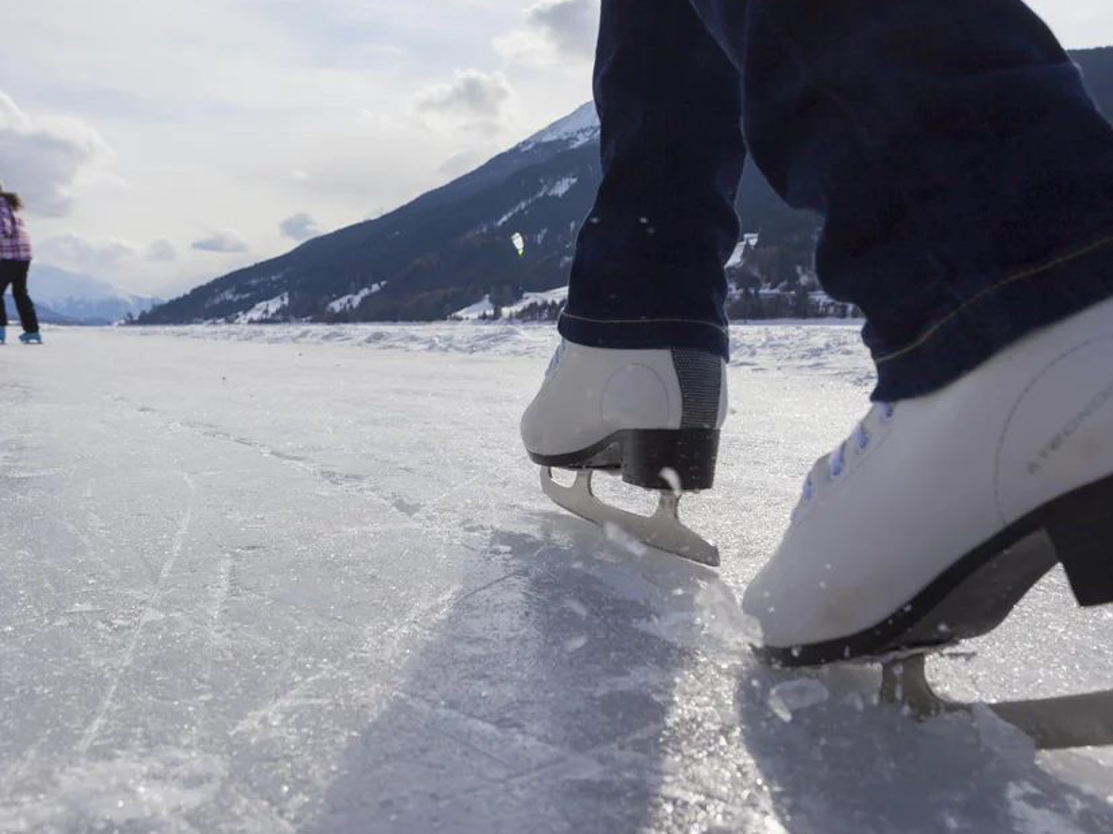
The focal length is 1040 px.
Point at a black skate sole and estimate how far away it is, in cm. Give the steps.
Location: (649, 458)
Edge pixels: (529, 458), (716, 458)
Span in the image = 716 - 529 = 187 px
Real span ≈ 19.2 cm
Depth = focal length · real span / span in the image = 1040 · 19.2 / 187 = 106.8 cm
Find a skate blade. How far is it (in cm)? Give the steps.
Location: (629, 522)
Edge pixels: (540, 479), (720, 558)
Span in the image = √((720 - 540)² + (558 - 479)²) = 197 px
Real span ≈ 20.1 cm
Depth = focal length · real span / span in the image = 1040 · 20.1 / 197 = 106.1 cm
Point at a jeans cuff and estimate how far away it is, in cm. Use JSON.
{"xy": [1032, 306], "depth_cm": 64.7}
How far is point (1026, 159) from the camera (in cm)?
65.9
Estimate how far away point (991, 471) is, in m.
0.657
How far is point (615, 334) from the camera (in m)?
1.088
